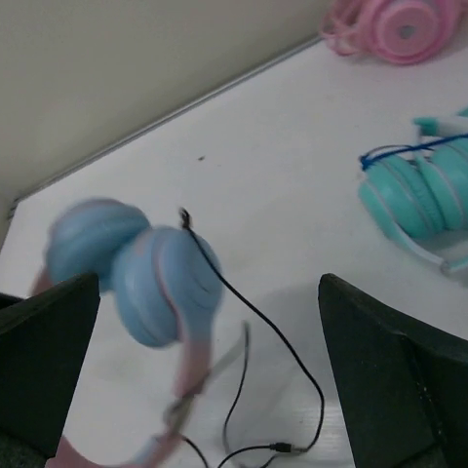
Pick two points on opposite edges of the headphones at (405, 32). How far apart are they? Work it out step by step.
Physical span ≈ 18.6 cm
Edge pixels: (320, 32), (454, 32)
Span in pixels = 454 - 320 = 134 px
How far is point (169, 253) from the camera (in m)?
0.25
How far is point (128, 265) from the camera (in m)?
0.26
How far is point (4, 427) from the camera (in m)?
0.09
